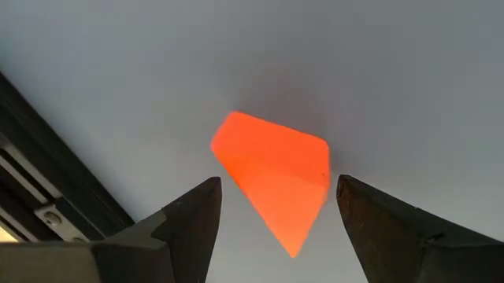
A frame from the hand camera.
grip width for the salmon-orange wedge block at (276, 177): 4.1cm
